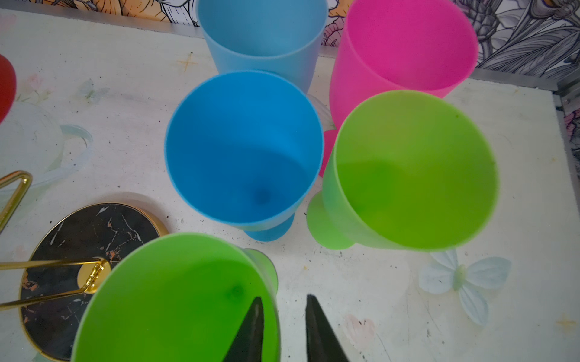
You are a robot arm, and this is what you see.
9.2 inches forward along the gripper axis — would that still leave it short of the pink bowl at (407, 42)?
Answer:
No
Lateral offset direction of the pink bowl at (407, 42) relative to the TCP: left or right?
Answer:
To bring the tool in line with the pink bowl at (407, 42), nudge it right.
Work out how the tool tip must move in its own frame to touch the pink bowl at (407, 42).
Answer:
In the end effector's own frame, reaching the pink bowl at (407, 42) takes a move of 4.0 inches to the right, 4.5 inches up and 5.2 inches forward.
